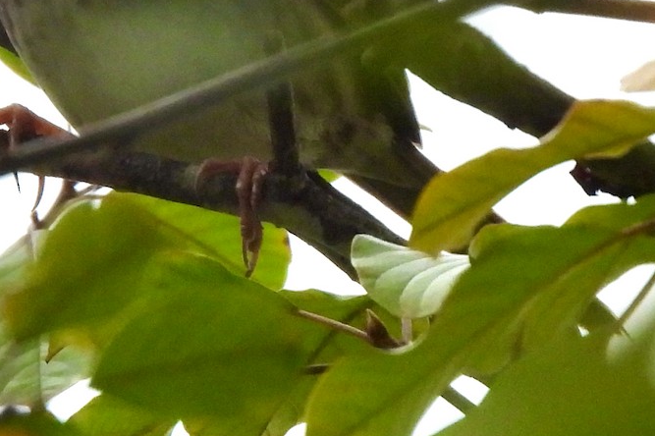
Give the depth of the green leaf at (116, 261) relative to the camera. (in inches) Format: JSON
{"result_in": 20.8}
